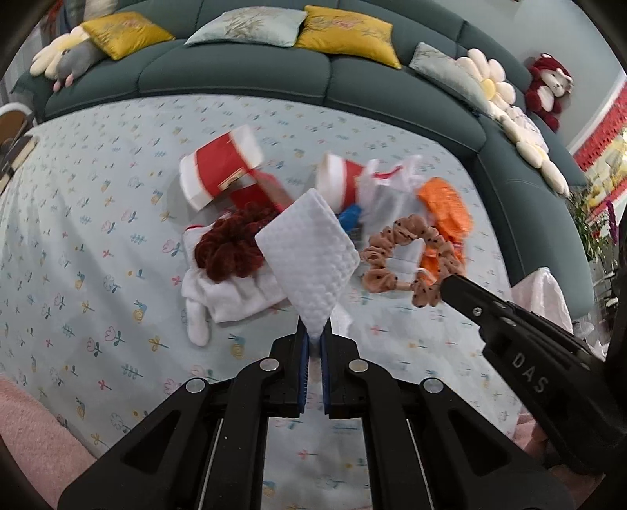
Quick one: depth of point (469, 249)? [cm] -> 30.3 centimeters
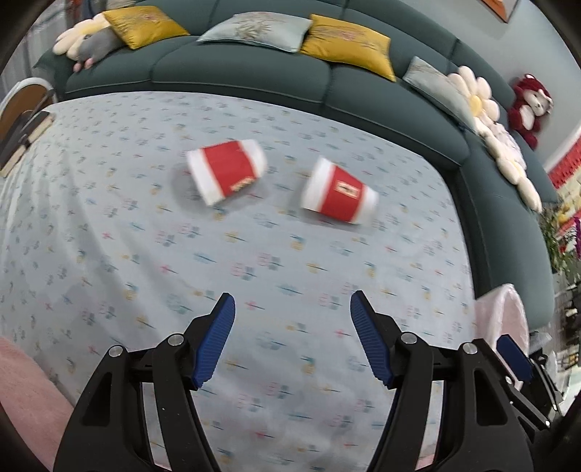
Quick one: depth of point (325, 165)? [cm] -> 26.4 centimeters
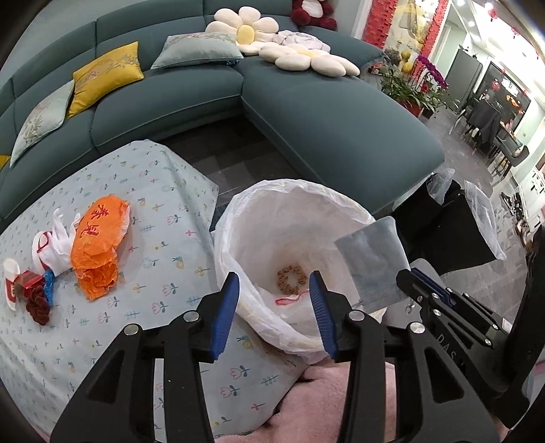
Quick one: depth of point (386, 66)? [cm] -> 113.8 centimeters
